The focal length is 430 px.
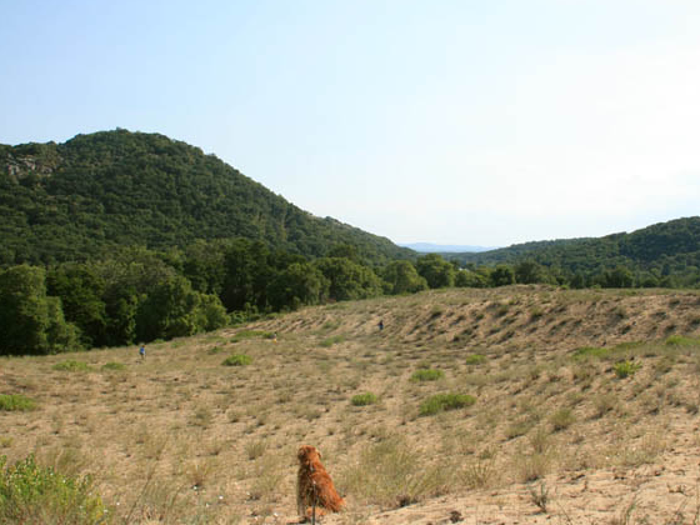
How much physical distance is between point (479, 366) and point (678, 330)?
406 inches

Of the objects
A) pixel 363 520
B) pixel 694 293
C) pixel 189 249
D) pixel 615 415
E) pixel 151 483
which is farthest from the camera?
pixel 189 249

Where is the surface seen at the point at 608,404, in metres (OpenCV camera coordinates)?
(6.21, 3.42, 9.99)

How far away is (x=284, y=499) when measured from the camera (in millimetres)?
6579

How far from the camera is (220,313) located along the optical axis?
162ft

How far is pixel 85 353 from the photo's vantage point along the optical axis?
30.5 meters

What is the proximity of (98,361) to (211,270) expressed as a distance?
4101 centimetres

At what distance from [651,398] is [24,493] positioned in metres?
11.8

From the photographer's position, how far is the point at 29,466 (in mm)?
5425

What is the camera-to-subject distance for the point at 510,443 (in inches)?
345

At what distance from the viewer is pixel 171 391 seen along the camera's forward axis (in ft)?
53.2

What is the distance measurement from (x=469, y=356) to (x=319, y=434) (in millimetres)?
12203

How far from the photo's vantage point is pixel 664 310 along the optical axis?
866 inches

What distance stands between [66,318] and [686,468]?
52481 mm

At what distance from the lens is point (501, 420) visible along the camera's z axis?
34.2 feet

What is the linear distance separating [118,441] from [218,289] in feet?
187

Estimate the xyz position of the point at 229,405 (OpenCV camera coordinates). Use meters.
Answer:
(-3.79, 4.57, 14.24)

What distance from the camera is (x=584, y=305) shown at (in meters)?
25.5

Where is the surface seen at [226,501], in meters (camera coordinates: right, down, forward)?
(-1.75, 3.45, 6.44)

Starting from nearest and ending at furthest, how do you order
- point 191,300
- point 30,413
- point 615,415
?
point 615,415 → point 30,413 → point 191,300

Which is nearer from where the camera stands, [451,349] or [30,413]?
[30,413]

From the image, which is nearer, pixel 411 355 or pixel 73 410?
pixel 73 410

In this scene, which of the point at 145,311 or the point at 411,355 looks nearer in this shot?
the point at 411,355
